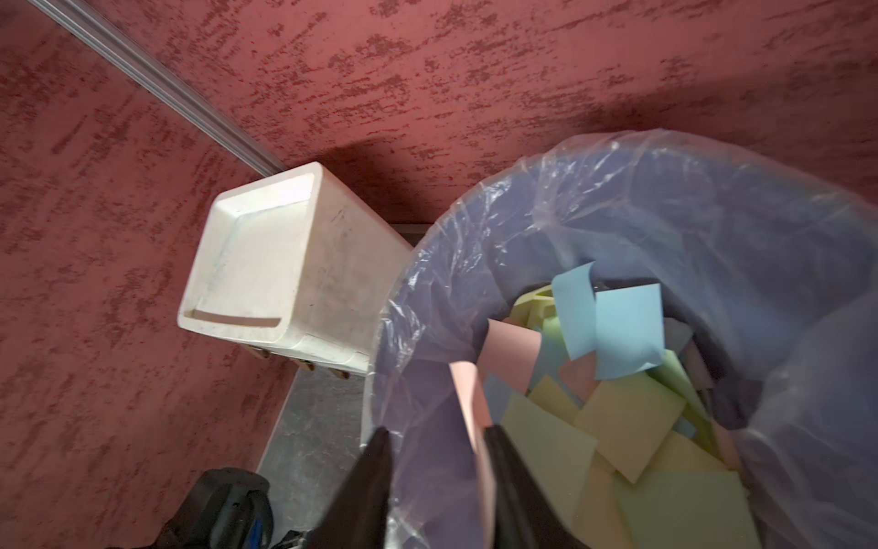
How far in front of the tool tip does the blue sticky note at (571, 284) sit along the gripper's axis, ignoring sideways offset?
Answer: Approximately 0.171 m.
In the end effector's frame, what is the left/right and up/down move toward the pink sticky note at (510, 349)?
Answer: Right by 0.067 m; down by 0.093 m.
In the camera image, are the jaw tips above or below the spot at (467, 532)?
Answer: Above.
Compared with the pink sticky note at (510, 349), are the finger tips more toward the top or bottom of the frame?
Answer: Bottom.
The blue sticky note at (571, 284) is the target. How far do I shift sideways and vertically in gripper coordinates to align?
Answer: Right by 0.118 m; down by 0.041 m.
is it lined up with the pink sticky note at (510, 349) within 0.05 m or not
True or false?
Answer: False.
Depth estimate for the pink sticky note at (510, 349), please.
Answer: Approximately 0.273 m.
